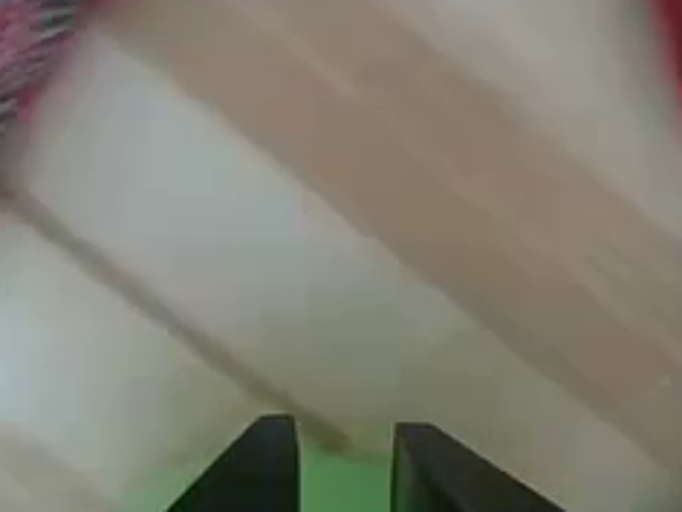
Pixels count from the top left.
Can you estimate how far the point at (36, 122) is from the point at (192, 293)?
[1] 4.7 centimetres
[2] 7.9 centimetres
1
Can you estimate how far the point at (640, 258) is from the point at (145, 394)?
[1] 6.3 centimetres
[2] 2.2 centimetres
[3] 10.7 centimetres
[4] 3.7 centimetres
3
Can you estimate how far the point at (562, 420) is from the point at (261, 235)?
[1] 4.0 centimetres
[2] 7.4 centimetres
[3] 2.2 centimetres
2
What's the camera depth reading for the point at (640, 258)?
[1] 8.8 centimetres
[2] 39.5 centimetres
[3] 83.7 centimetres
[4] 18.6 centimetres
4
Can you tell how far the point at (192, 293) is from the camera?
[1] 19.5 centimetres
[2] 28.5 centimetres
1
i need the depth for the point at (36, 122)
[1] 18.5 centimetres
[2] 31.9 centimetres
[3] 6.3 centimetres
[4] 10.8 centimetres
1
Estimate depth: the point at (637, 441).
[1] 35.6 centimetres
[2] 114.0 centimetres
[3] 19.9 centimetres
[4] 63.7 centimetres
3
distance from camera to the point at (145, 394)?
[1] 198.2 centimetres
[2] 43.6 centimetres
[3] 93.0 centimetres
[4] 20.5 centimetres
4
